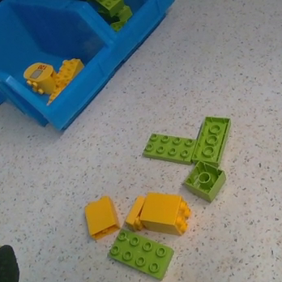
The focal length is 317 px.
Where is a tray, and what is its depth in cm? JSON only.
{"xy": [113, 55], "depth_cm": 47.8}
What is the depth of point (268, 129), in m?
0.372
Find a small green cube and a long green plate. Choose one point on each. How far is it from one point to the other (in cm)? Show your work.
Small green cube: pixel (203, 180), depth ~ 34.5 cm
Long green plate: pixel (141, 253), depth ~ 32.1 cm
Gap in the image plane ~ 9.8 cm
Depth gap = 34.5 - 32.1 = 2.4 cm
Straight-line distance = sqrt(gap in the image plane**2 + depth gap**2) = sqrt(9.8**2 + 2.4**2) = 10.1 cm
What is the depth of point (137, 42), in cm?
51.2
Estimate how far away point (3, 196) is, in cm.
43.6
